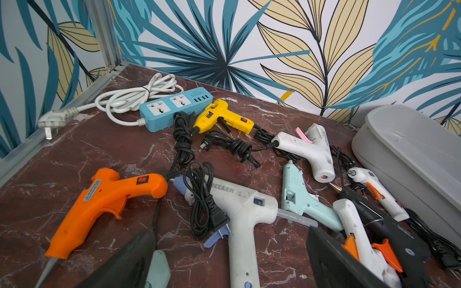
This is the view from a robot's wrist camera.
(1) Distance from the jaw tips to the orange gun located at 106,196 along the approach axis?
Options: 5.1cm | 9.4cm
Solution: 9.4cm
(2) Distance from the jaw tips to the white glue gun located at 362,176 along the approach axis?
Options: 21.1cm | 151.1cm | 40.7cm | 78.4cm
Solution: 21.1cm
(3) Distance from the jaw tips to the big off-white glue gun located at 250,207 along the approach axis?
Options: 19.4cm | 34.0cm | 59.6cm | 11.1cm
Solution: 11.1cm
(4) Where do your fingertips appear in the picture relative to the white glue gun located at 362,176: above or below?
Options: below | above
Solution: below
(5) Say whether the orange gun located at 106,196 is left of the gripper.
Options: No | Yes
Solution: Yes
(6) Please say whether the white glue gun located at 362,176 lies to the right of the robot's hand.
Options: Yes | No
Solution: Yes
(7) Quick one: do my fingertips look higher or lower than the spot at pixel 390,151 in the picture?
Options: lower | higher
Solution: lower
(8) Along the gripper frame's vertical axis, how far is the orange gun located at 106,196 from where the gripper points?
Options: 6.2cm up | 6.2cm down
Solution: 6.2cm down
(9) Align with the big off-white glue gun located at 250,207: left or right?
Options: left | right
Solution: right
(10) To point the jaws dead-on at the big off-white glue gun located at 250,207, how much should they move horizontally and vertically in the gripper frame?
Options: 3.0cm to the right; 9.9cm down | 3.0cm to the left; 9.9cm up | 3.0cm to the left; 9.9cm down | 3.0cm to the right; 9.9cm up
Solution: 3.0cm to the right; 9.9cm down
